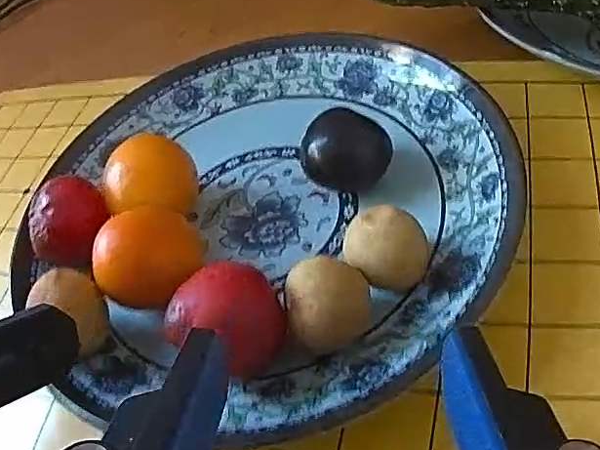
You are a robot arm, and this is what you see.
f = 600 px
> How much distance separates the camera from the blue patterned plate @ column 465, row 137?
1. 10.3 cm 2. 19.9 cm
2
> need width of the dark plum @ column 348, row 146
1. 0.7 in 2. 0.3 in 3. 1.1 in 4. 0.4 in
3
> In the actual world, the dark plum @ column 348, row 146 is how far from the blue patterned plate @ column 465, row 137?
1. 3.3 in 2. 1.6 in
2
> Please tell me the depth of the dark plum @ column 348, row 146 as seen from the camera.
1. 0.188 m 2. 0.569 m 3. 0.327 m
1
